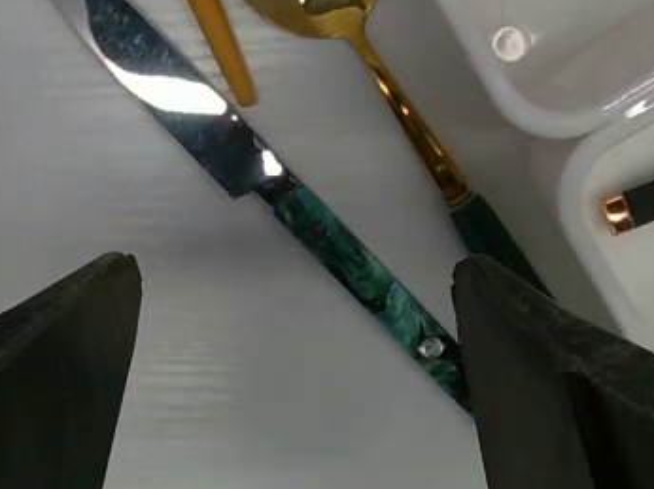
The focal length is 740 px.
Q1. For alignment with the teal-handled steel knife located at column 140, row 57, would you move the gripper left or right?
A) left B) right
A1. A

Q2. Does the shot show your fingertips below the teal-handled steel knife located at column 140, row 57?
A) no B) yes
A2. B

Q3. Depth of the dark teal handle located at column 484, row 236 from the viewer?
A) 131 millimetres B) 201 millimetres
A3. B

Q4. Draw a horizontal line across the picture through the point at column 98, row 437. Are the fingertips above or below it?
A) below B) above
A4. B

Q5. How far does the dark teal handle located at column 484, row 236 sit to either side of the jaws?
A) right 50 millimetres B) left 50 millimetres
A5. A

